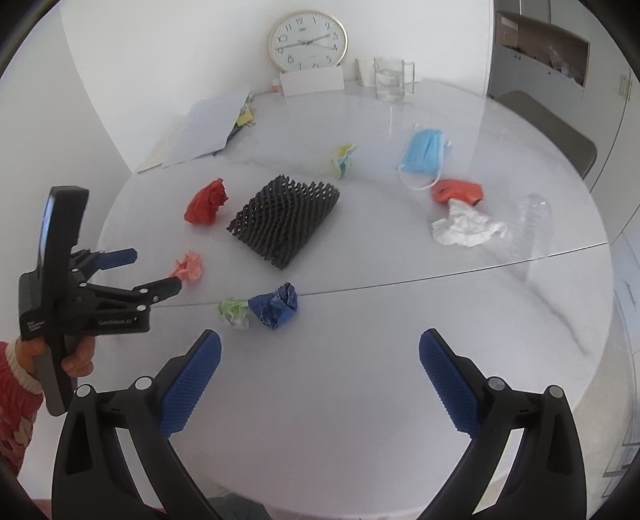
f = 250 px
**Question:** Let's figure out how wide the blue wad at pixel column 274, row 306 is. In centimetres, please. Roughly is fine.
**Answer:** 5

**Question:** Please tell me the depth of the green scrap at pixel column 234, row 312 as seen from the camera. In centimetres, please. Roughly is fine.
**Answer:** 24

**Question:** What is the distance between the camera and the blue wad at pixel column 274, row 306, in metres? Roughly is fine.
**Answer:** 0.24

